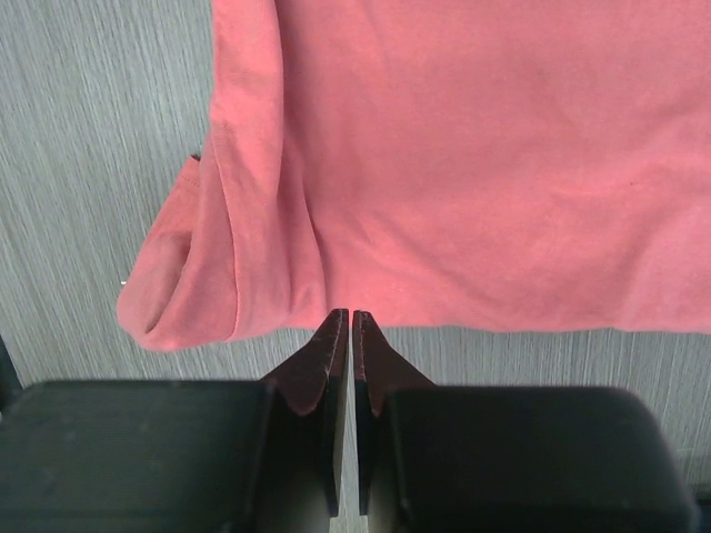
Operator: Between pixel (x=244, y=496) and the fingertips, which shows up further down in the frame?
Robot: pixel (x=244, y=496)
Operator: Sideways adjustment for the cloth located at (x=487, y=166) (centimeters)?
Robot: right: 7.9 cm
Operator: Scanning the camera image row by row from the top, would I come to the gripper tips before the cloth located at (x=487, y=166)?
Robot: no
